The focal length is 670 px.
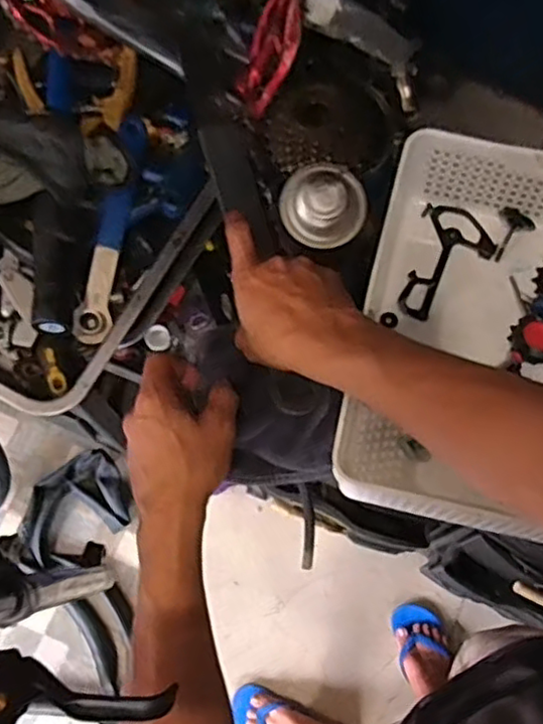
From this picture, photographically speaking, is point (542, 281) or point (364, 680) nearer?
point (542, 281)

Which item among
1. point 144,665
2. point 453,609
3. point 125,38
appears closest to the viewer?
point 144,665

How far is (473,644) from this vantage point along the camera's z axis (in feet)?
2.395

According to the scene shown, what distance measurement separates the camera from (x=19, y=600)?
685 millimetres

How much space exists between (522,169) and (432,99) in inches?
6.46

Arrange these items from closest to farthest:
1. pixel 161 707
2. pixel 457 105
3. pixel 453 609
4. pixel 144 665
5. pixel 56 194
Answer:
pixel 161 707 → pixel 144 665 → pixel 56 194 → pixel 457 105 → pixel 453 609

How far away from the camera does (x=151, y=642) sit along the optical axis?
405mm

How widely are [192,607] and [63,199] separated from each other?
342 mm

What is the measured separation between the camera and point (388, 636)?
1.335 metres

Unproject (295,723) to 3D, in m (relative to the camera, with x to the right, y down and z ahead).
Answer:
(0.045, 0.714, 1.232)

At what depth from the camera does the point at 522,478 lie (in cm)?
38.4

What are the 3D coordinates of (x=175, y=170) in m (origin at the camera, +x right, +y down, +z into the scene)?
(-0.083, -0.167, 0.644)

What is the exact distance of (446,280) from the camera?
0.636m

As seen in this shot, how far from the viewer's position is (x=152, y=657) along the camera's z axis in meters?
0.401

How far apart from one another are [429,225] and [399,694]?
1.053 metres

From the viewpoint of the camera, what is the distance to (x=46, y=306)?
556 millimetres

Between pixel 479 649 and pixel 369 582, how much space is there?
0.673 metres

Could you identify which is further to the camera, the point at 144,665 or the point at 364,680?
the point at 364,680

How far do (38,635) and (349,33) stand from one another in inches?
51.51

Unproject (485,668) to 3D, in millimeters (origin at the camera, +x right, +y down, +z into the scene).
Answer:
(198, 284, 570)

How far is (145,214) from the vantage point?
0.629 meters

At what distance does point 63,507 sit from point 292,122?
113.6 centimetres

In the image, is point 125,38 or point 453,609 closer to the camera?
point 125,38
